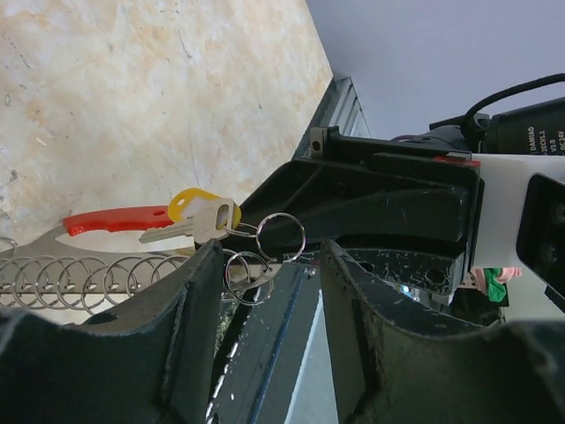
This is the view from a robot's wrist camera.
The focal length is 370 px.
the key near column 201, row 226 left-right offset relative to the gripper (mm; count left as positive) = +34
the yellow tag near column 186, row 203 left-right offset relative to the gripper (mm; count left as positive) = +46
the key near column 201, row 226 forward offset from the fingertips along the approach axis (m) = 0.02
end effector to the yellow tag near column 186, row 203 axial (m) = 0.04
